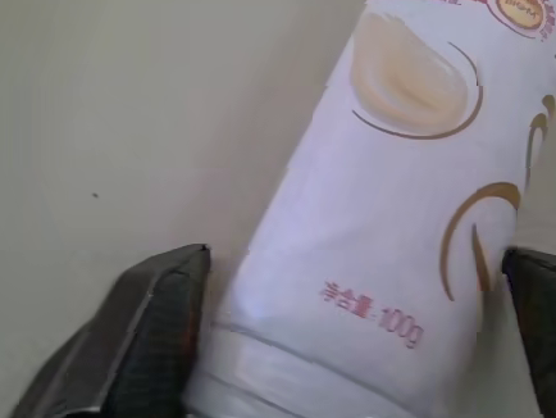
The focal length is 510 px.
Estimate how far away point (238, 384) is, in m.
0.07
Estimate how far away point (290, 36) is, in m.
0.13
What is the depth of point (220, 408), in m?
0.07
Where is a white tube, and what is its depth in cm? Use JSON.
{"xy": [345, 326], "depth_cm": 7.5}
